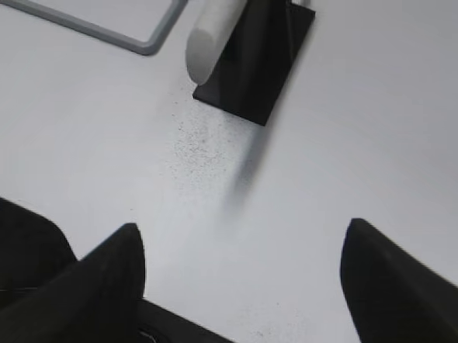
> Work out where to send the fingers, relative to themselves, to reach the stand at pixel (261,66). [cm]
2.0 right, 1.2 up, 29.1 forward
